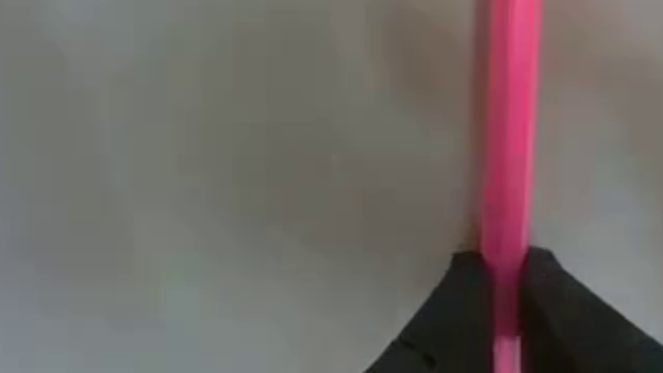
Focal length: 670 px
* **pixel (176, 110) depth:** 0.10 m.
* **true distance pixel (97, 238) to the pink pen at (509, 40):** 0.07 m.
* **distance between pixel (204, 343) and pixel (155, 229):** 0.02 m.
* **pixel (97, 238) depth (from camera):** 0.10 m.
